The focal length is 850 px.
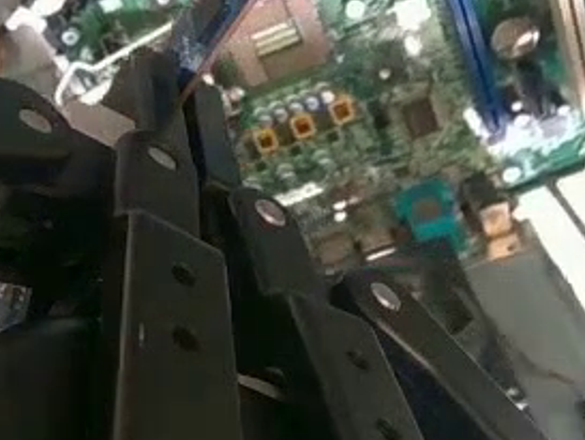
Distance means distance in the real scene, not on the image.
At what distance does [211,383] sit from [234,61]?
0.306 metres

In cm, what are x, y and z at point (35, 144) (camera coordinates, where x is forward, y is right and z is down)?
(10.3, -3.2, -0.9)

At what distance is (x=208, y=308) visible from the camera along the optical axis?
8.9cm

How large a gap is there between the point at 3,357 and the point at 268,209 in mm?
56

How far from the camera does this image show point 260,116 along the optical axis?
38.8 centimetres

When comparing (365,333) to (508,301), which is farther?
(508,301)

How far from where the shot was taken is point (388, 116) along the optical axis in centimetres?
40.3

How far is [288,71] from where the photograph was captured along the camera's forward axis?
37.8cm

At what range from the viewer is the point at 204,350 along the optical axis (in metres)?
0.082

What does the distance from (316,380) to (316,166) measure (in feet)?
1.079

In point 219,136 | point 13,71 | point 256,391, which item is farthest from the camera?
point 13,71

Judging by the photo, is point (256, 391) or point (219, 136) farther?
point (219, 136)

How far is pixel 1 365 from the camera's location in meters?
0.075

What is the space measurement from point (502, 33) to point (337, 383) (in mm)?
319

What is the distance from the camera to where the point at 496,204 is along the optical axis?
1.361ft

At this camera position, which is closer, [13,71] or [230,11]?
[230,11]

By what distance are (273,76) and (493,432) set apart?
290 mm

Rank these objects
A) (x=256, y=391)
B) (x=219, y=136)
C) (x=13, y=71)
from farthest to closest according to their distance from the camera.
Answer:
(x=13, y=71) → (x=219, y=136) → (x=256, y=391)

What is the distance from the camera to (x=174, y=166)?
118mm

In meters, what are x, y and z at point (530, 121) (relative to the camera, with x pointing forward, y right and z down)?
(0.416, 0.109, -0.047)

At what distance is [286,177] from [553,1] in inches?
5.43

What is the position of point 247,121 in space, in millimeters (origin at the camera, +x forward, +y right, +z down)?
(393, -21, -46)

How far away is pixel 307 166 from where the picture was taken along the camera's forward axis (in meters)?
0.414
